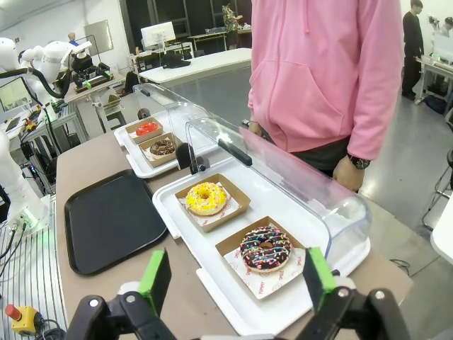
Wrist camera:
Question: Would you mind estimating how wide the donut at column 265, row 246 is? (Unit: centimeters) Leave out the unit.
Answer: 9.2

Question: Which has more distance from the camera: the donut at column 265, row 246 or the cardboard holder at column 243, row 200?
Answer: cardboard holder

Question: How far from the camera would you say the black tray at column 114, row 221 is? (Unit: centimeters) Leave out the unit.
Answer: 65.1

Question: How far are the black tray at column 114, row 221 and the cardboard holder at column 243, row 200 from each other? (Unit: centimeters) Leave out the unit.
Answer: 35.4

